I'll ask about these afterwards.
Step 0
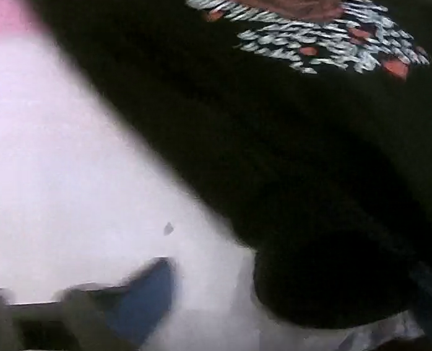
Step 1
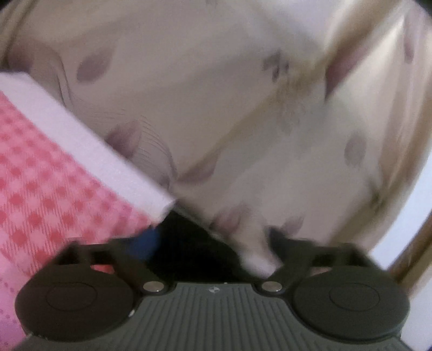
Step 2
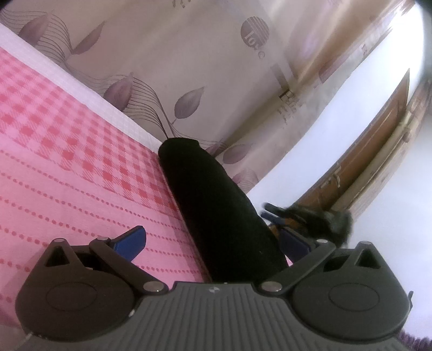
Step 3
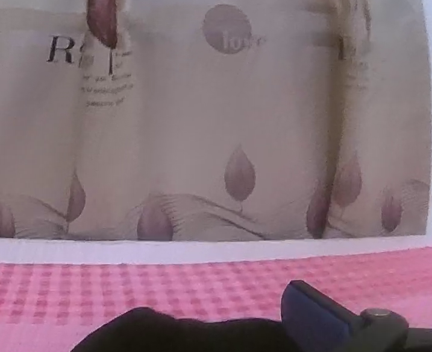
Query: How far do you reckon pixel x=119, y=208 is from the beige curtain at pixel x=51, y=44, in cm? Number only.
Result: 27.0
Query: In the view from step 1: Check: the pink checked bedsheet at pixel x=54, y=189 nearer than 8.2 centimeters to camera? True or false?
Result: False
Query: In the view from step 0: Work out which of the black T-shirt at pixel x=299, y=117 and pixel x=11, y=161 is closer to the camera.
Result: pixel x=11, y=161
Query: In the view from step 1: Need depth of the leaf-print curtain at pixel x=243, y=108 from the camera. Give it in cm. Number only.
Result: 28.0
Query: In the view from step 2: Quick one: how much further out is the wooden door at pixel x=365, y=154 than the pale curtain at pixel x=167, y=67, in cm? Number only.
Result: 66.4
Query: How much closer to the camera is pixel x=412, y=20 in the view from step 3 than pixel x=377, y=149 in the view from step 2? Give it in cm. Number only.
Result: 37.6
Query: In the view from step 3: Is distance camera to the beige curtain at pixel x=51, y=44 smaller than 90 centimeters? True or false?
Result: True
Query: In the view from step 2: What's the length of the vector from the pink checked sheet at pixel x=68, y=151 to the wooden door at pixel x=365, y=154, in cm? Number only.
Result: 144.7
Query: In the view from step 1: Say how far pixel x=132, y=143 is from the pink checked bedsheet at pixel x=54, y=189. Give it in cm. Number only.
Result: 14.6
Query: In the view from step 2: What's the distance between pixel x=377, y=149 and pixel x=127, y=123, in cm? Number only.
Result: 158.2
